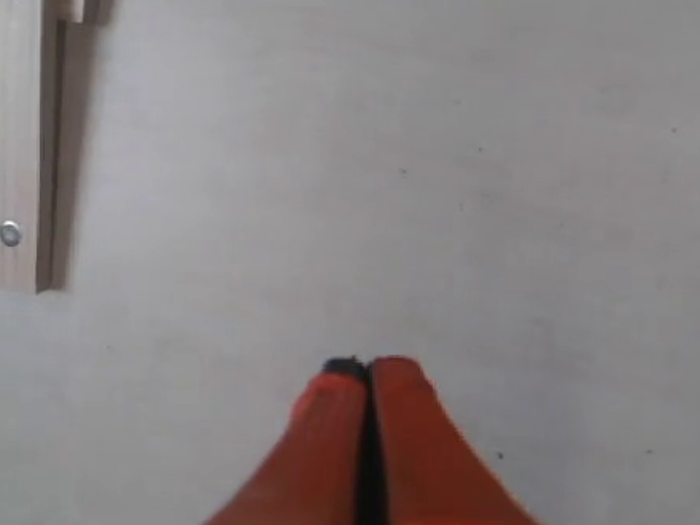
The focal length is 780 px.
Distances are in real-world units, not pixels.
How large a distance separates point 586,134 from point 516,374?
67 mm

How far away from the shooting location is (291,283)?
231 millimetres

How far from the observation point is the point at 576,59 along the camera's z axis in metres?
0.199

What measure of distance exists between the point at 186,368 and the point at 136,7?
0.110 m

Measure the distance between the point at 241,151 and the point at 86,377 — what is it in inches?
3.51

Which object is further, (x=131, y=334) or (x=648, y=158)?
(x=131, y=334)

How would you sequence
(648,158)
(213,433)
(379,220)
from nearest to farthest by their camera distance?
(648,158), (379,220), (213,433)

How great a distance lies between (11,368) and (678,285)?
0.205 metres

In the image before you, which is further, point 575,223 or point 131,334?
point 131,334

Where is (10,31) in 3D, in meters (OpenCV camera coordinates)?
(-0.098, -0.067, 0.228)

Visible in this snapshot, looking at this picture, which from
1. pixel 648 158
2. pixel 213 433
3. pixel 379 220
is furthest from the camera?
pixel 213 433

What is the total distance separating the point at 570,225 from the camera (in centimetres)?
20.5

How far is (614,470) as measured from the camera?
211 mm

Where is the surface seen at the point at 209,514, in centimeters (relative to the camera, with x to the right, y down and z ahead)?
(-4.3, 7.7, 24.9)

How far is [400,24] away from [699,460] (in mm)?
139

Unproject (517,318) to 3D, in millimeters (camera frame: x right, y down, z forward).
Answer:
(46, 15, 213)

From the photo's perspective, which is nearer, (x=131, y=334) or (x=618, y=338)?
(x=618, y=338)

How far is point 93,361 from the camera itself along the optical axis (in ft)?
0.832

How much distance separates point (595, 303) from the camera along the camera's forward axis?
0.206 m

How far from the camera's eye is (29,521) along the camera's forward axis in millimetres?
268

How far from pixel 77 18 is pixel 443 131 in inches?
4.41

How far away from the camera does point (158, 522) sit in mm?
255

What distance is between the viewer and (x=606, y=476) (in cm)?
21.2
